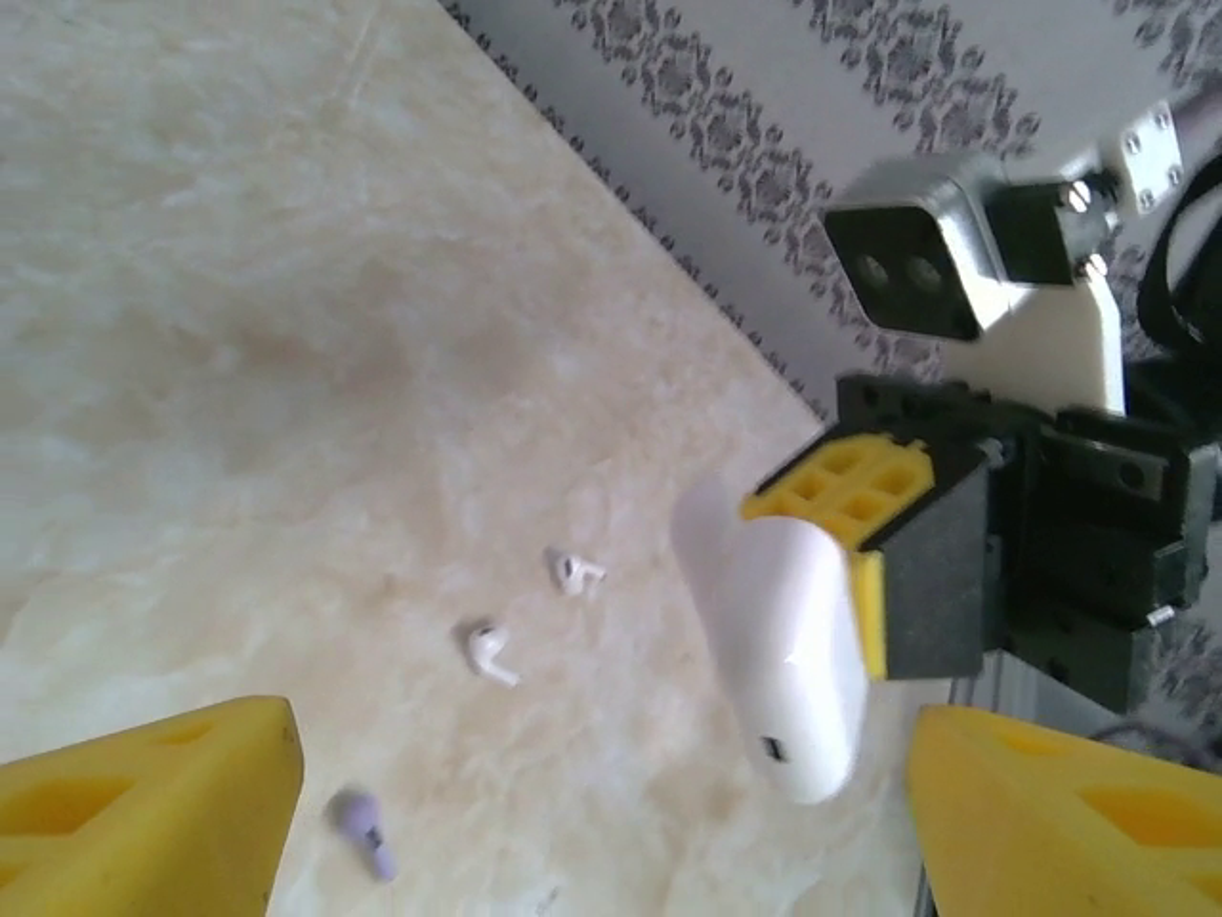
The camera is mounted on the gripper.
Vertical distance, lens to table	32 cm
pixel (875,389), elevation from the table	22 cm
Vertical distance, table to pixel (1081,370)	27 cm
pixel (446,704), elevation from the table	0 cm
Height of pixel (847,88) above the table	16 cm
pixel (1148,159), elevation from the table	30 cm
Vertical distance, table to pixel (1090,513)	26 cm
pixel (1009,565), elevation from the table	23 cm
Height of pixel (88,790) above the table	23 cm
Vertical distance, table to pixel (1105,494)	26 cm
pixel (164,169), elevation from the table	0 cm
